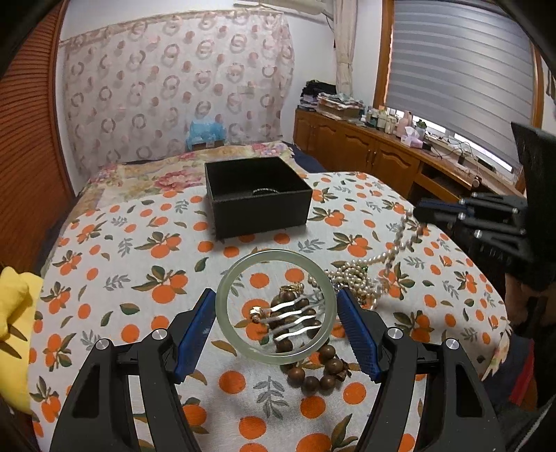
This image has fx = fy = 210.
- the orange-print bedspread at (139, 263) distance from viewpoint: 221 mm
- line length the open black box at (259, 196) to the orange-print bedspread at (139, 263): 170 mm
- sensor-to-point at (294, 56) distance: 1630 mm
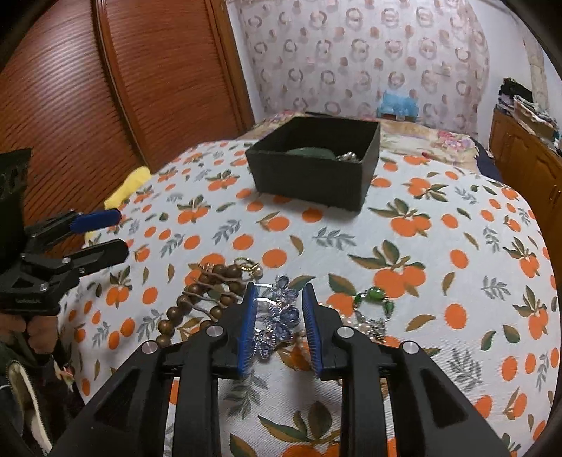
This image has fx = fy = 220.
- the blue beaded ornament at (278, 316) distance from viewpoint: 133 mm
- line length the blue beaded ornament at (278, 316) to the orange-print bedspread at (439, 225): 177 mm
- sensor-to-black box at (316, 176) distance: 200 mm
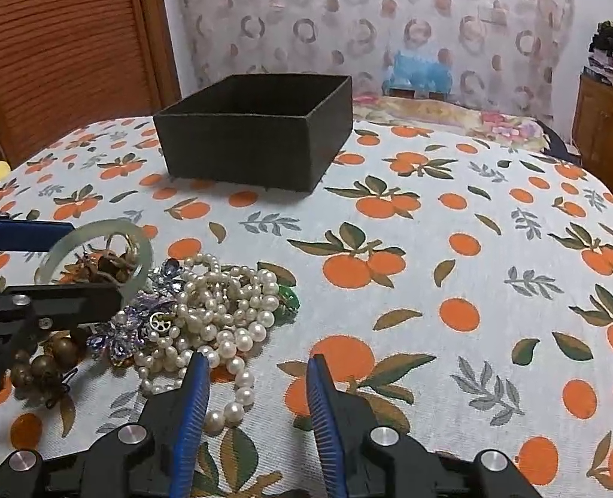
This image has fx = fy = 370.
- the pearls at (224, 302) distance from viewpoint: 166 mm
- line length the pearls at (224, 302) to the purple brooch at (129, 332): 47 mm
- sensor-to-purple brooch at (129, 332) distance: 151 mm
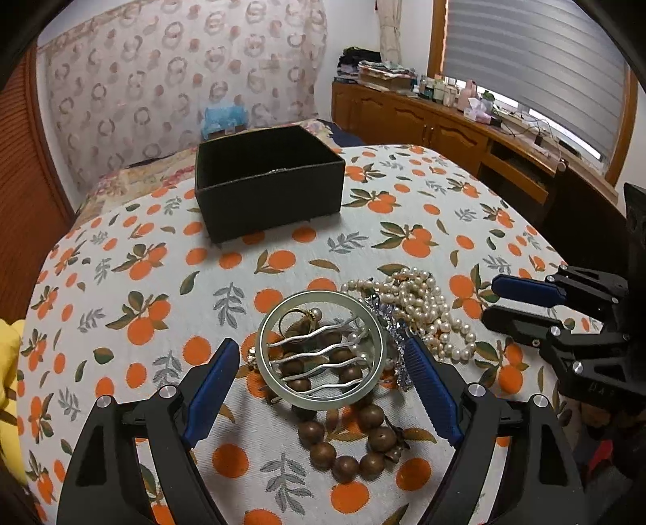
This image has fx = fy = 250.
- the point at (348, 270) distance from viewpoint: 194 mm
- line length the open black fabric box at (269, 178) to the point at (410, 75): 1868 mm
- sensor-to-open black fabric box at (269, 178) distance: 182 mm
